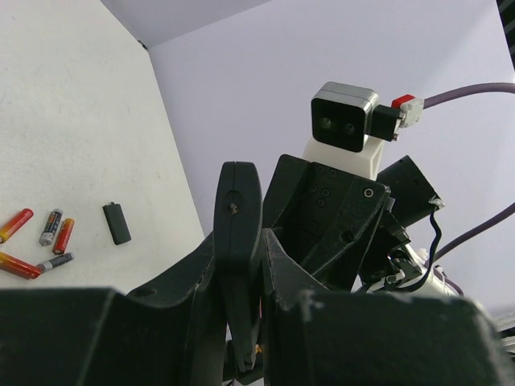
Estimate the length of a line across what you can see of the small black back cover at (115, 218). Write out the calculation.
Physical span ≈ 5.8 cm
Opposite edges: (110, 203), (123, 242)
Apparent span = √((123 − 110)² + (242 − 203)²) = 41 px
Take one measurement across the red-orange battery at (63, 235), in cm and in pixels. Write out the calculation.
Physical span ≈ 4.2 cm
Opposite edges: (57, 254), (70, 218)
Apparent span = √((70 − 57)² + (254 − 218)²) = 38 px
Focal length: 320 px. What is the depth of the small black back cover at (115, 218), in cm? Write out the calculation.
Depth = focal length × physical span ÷ apparent span = 320 × 5.8 ÷ 41 = 45.3 cm
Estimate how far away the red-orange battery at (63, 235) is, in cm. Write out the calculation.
Depth = focal length × physical span ÷ apparent span = 320 × 4.2 ÷ 38 = 35.4 cm
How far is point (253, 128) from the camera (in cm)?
85.9
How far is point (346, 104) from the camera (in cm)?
21.1
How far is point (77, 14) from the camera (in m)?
0.538
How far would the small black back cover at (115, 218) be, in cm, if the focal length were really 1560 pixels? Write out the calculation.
Depth = focal length × physical span ÷ apparent span = 1560 × 5.8 ÷ 41 = 220.7 cm
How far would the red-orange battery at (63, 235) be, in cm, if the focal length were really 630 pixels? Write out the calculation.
Depth = focal length × physical span ÷ apparent span = 630 × 4.2 ÷ 38 = 69.6 cm
